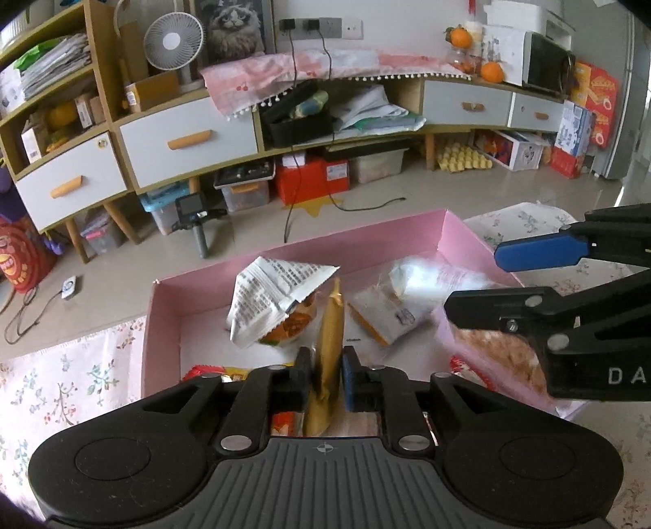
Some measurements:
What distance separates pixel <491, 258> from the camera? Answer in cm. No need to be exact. 20
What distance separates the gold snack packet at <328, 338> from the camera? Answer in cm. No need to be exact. 14
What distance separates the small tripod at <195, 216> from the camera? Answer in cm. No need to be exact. 74
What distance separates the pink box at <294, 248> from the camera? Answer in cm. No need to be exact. 22
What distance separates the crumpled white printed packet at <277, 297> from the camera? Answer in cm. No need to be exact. 18
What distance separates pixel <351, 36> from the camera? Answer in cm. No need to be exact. 85
